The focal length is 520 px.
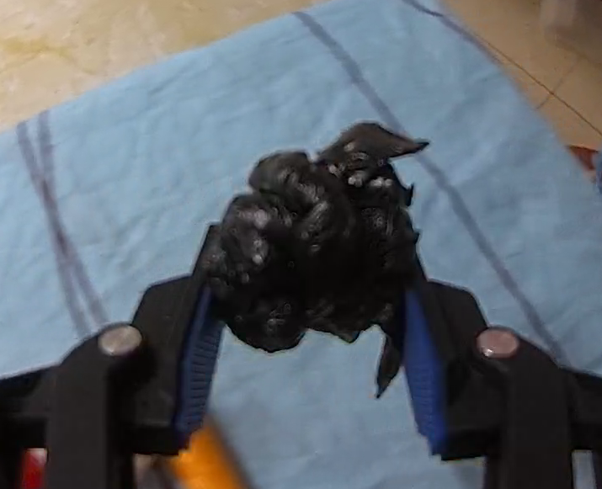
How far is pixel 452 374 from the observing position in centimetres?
8.0

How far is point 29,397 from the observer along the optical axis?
77 mm

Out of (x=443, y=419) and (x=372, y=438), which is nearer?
(x=443, y=419)

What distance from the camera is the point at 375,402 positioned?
0.662ft

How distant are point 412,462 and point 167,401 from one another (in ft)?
0.483

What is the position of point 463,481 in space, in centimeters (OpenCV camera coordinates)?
(6.3, 9.9, 18.8)

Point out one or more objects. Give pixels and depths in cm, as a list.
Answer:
- orange bottle (206, 475): 17.8 cm
- crumpled black plastic bag (313, 248): 9.2 cm

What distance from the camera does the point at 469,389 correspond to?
78 millimetres

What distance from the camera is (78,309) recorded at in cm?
21.2

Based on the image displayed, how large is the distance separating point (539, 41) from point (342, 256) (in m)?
1.395

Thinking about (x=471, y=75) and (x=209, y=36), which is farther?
(x=209, y=36)

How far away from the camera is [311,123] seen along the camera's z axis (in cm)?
24.5

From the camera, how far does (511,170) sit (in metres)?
0.237

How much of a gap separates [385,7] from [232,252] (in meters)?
0.229

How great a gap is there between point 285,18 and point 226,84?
0.181ft

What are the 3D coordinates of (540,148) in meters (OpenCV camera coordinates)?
(0.122, -0.044, 0.241)

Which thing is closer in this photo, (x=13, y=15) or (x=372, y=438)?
(x=372, y=438)

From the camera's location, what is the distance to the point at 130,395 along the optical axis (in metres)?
0.077
